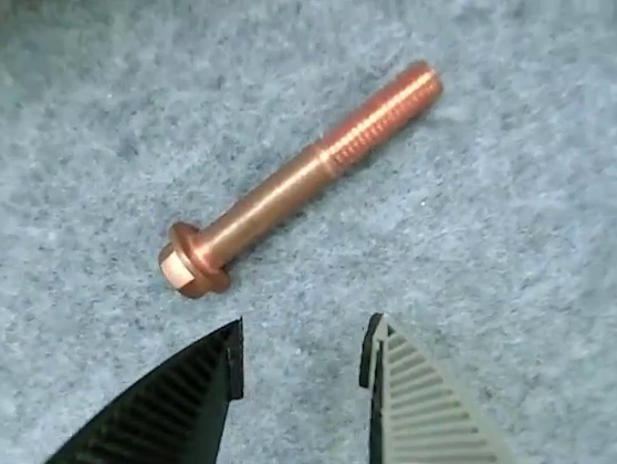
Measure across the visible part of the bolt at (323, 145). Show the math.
Real size ≈ 7.1 cm
Endpoints: (171, 282), (419, 60)
Size in pixels = sqrt((419 - 171)^2 + (282 - 60)^2) = 333 px
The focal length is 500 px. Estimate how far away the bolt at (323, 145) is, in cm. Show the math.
Depth = focal length * real size / size in pixels = 500 * 7.1 / 333 = 10.7 cm
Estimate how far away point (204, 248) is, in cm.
11.4
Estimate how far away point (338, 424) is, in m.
0.155
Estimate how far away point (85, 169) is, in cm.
11.3
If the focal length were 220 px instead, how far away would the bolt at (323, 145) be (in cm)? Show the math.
Depth = focal length * real size / size in pixels = 220 * 7.1 / 333 = 4.7 cm
